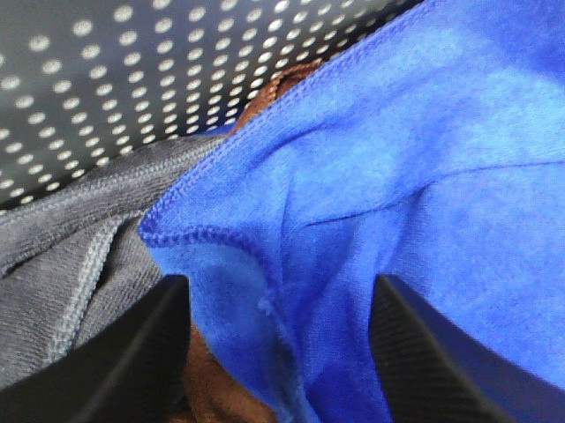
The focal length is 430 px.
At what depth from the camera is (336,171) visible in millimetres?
181

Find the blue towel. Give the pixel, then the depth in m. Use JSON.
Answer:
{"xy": [416, 158], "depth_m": 0.176}

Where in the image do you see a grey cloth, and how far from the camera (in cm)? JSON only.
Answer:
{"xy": [79, 239], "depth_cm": 15.8}

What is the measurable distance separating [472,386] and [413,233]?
0.330 ft

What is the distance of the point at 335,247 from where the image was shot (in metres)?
0.182

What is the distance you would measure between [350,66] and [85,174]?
11.4 centimetres

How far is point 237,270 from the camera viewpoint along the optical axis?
139 mm

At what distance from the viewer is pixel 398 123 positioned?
0.181 metres

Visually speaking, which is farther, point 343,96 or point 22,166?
point 343,96

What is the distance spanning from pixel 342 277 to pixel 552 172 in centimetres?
9.0

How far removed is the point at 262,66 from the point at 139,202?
0.072 m

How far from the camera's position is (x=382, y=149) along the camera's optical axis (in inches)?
7.13

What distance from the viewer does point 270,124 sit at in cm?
16.9

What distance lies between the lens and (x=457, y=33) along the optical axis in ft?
0.564

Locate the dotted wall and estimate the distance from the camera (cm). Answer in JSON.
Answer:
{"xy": [106, 70], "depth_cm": 12.4}

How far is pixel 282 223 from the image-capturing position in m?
0.180

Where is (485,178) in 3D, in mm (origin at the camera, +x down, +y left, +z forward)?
(-5, -78, 167)

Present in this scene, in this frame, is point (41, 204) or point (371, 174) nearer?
point (41, 204)

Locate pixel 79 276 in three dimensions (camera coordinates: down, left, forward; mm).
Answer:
(29, 70, 154)

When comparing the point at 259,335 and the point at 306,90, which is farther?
the point at 306,90
